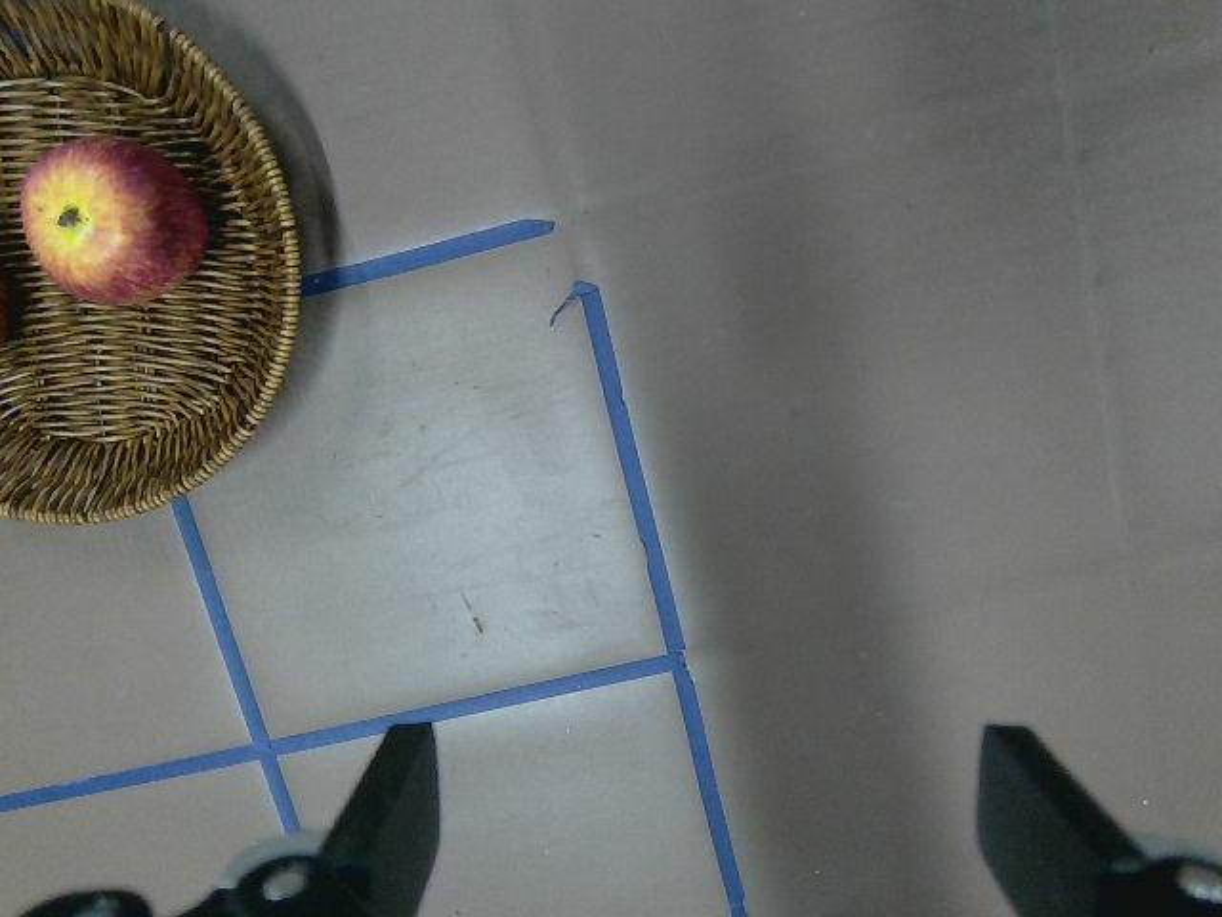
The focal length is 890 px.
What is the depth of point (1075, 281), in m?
0.429
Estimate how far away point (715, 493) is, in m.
0.457
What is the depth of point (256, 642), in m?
0.483
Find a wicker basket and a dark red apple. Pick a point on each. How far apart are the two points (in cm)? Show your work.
Wicker basket: at (128, 402), depth: about 45.0 cm
Dark red apple: at (111, 214), depth: about 37.1 cm
Difference across the image: about 8.2 cm
Depth difference = 45.0 - 37.1 = 7.9 cm
Straight-line distance = sqrt(difference across the image^2 + depth difference^2) = sqrt(8.2^2 + 7.9^2) = 11.4 cm
